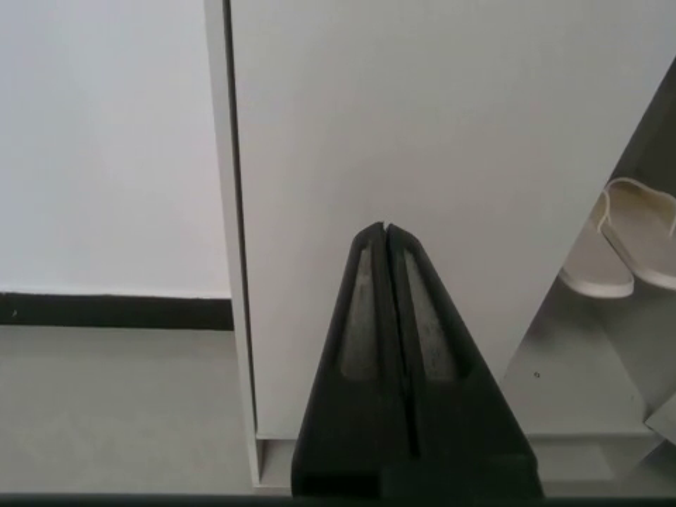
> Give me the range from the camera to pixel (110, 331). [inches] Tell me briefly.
Somewhere near 30.8 inches.
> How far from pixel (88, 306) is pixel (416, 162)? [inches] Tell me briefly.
I get 26.1 inches.
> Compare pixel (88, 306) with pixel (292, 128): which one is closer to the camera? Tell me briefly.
Pixel (292, 128) sits closer.
